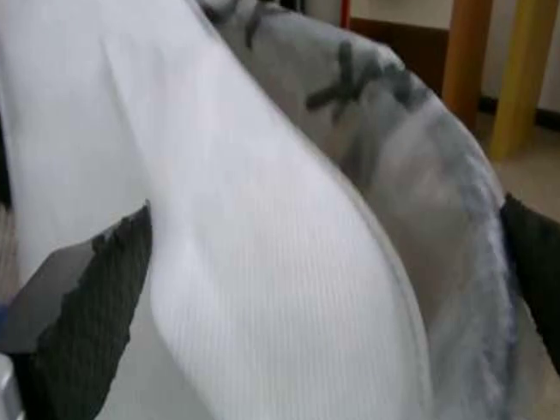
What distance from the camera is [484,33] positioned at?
1422 mm

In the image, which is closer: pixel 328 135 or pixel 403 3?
pixel 328 135

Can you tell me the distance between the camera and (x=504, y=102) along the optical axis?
48.46 inches

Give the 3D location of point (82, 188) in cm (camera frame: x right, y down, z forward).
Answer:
(-6.7, -0.6, 14.5)

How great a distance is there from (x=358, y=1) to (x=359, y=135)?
1371 millimetres

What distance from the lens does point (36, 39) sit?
16.2 centimetres

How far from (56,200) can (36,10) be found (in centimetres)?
6.2

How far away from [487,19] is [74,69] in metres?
1.556

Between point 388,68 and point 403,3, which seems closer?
point 388,68

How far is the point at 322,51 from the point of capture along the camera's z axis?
0.590 feet

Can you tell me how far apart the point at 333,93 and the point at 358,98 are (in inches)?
0.46

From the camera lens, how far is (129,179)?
0.141 meters

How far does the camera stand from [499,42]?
5.270 ft

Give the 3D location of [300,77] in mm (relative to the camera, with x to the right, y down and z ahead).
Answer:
(9, -44, 184)

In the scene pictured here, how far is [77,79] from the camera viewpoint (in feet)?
0.514

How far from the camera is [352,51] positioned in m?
0.174

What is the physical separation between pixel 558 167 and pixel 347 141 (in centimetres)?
133.6

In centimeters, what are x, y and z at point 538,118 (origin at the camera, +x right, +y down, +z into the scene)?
(97.3, -25.8, 153.0)

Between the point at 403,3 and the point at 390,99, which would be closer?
the point at 390,99

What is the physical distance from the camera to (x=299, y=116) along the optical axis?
185mm
